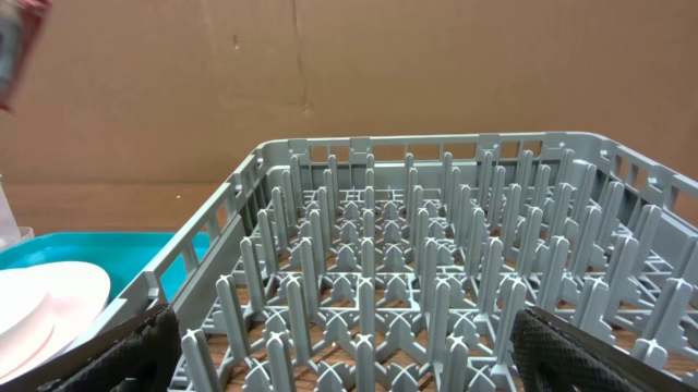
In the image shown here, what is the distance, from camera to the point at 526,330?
8.9 centimetres

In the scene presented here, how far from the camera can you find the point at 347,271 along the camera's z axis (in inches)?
15.27

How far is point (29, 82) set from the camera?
62.9 cm

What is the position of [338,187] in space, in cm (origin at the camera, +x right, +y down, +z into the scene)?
(-1.1, -1.0, 55.7)

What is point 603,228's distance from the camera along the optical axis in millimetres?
414

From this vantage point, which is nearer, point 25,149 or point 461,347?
point 461,347

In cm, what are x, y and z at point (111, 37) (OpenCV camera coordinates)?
(-38.4, -25.8, 57.5)

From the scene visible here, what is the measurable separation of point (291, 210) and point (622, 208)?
0.418 m

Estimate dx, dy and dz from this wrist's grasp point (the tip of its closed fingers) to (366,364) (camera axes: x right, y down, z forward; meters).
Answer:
(0.013, 0.066, 0.115)

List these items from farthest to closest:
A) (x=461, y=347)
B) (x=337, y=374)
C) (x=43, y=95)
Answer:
(x=43, y=95) → (x=337, y=374) → (x=461, y=347)

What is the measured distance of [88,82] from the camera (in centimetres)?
61.4

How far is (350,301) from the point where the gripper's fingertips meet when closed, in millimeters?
261

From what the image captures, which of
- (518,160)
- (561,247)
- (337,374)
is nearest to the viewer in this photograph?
(337,374)

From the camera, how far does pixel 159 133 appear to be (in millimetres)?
638

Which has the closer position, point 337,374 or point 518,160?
point 337,374

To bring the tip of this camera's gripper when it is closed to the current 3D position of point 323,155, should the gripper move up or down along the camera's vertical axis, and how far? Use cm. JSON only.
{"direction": "up", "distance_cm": 9.6}

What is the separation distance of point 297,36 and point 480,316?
0.463 m

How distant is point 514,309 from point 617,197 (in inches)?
10.25

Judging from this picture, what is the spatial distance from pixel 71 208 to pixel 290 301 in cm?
56.1

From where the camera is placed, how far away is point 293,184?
0.536 metres

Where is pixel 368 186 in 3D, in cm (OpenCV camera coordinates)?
(3.2, -1.1, 51.4)

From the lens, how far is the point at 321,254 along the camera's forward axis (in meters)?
0.381

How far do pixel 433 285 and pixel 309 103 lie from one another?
0.384 meters

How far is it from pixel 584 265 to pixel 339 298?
0.253m

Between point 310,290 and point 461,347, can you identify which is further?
point 310,290

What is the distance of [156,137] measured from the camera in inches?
25.28

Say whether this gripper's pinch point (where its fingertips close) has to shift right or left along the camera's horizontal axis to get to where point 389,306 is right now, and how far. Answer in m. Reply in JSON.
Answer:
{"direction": "right", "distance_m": 0.043}
